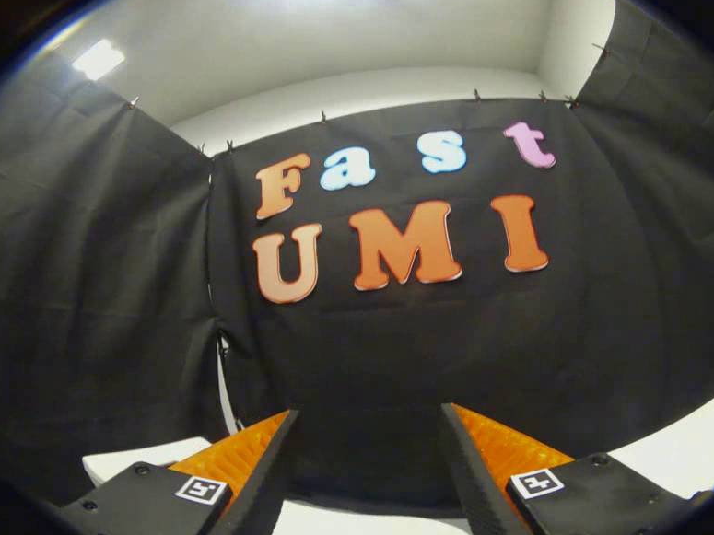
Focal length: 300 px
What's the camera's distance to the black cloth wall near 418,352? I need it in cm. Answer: 98.9 cm.
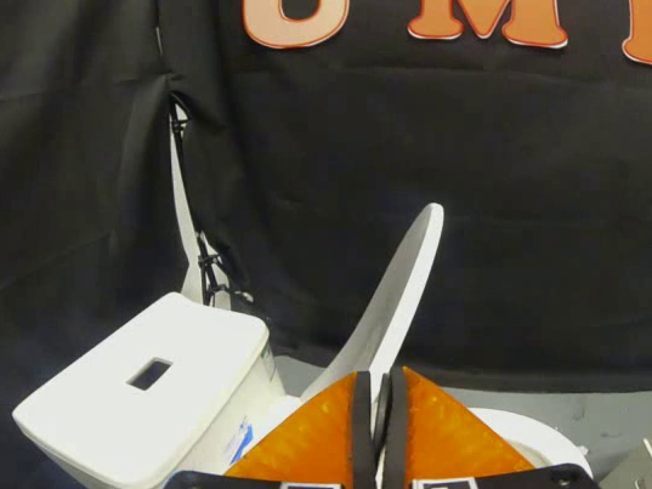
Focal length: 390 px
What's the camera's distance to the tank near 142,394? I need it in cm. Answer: 43.5 cm.
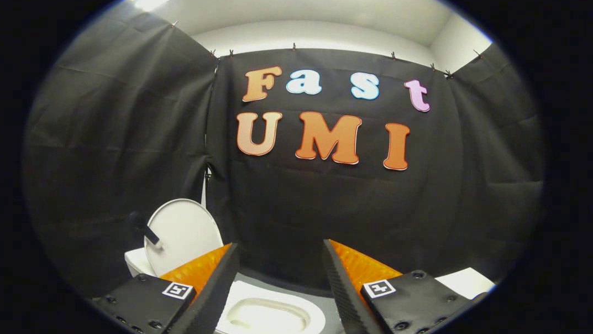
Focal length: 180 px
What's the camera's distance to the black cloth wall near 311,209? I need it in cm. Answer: 108.2 cm.
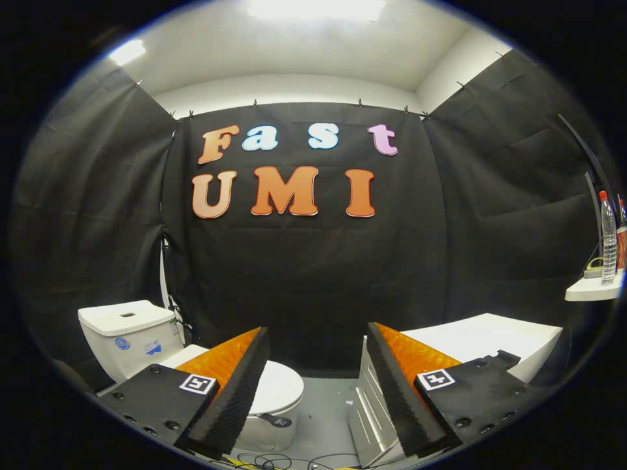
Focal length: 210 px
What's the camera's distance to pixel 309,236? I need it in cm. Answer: 117.4 cm.
